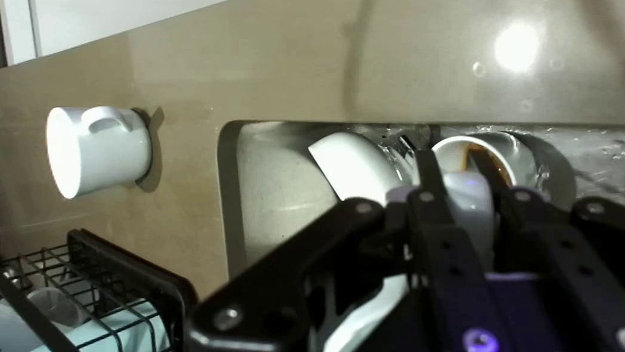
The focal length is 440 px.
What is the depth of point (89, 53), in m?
0.544
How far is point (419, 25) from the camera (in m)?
0.234
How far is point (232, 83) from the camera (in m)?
0.354
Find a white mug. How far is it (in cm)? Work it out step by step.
Pixel: (98, 137)
Endpoints: (48, 157), (146, 128)
Span in the image = √((146 - 48)² + (157 - 128)²) = 102 px
Physical span ≈ 10.1 cm
Distance = focal length × physical span / span in the image = 440 × 10.1 / 102 = 43.6 cm
